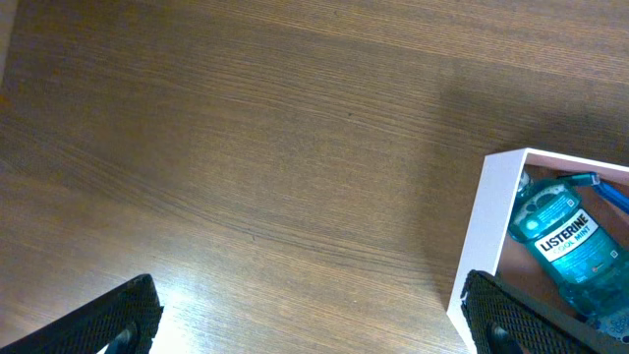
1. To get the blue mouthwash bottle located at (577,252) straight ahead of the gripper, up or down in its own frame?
The gripper should go down.
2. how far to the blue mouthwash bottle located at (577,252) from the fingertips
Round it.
It's 0.35 m.
